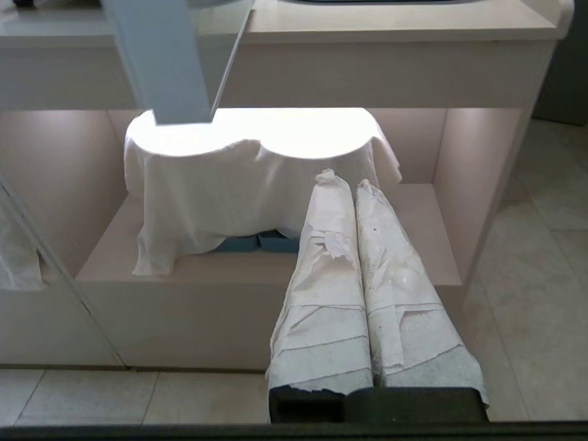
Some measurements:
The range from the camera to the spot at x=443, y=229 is 92.5 cm.
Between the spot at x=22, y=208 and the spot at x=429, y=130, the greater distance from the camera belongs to the spot at x=429, y=130.
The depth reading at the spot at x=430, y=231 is 92.4 cm.
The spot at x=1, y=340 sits 107.9 cm from the camera.
